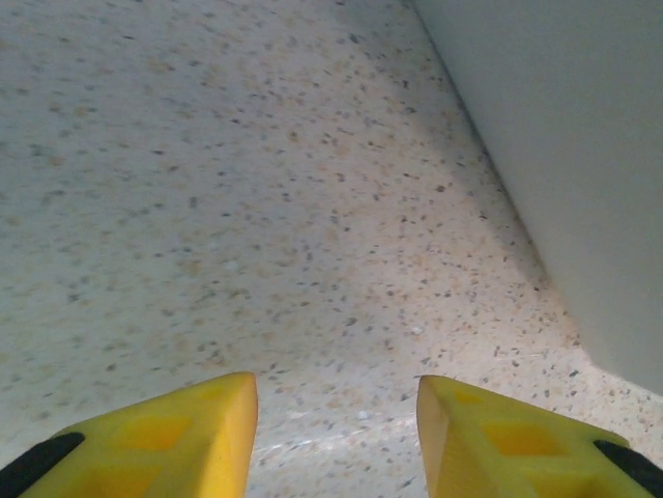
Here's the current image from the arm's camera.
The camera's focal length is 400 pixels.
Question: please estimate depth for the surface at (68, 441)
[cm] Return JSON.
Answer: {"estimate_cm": 6.2}

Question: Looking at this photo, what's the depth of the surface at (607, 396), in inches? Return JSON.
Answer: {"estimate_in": 7.7}

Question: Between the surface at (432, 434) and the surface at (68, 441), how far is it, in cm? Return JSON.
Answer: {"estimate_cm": 6.5}

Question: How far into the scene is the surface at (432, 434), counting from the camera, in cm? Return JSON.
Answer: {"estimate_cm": 8.1}

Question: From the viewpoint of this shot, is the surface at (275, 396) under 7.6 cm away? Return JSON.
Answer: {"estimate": false}

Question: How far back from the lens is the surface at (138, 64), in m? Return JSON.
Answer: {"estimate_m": 0.148}

